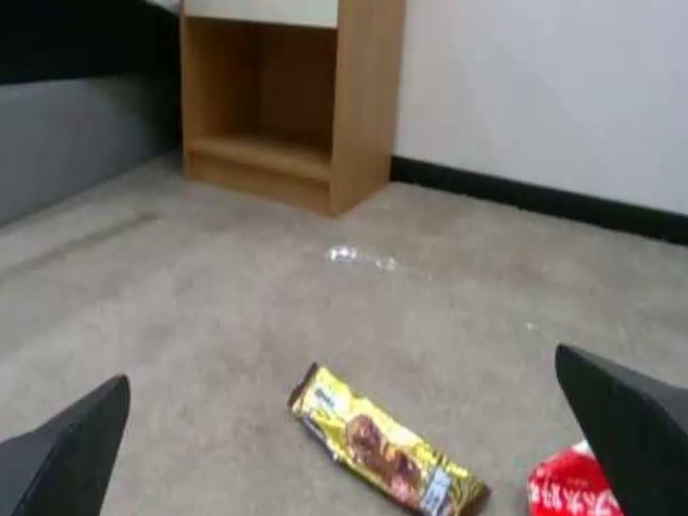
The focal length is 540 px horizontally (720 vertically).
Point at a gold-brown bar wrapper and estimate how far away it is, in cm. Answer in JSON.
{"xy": [387, 450], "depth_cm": 51.2}
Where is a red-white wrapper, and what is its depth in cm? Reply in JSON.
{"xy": [579, 507], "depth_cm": 45.7}
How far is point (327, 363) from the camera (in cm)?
65.8
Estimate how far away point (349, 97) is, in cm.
105.6
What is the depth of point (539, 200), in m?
1.19
